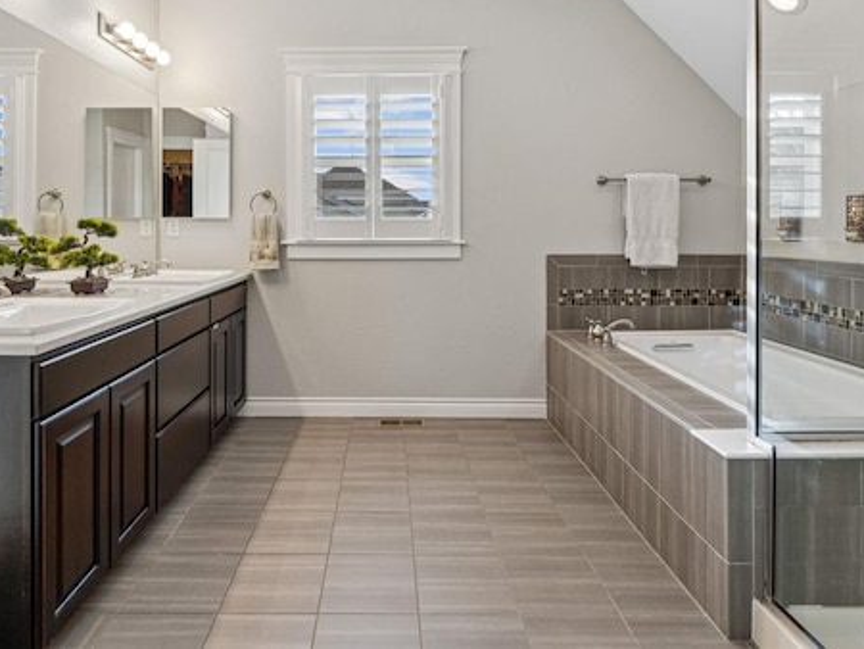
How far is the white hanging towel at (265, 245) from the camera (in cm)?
403.9
